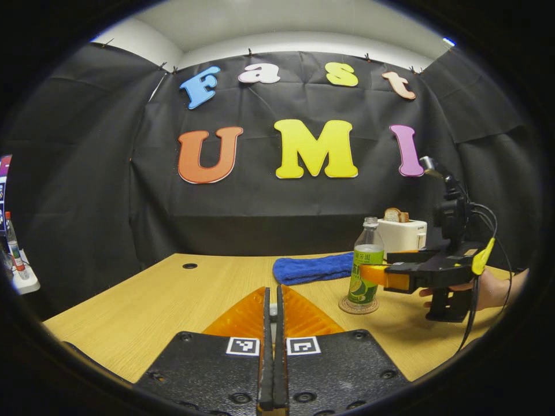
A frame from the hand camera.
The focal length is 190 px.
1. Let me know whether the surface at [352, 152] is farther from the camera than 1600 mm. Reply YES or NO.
NO
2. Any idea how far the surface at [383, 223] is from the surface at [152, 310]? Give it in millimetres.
About 723 mm
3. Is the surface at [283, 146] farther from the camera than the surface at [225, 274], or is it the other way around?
The surface at [283, 146]
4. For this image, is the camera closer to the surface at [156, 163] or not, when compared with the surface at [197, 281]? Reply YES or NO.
NO
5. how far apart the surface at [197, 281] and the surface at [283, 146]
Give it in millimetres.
About 636 mm
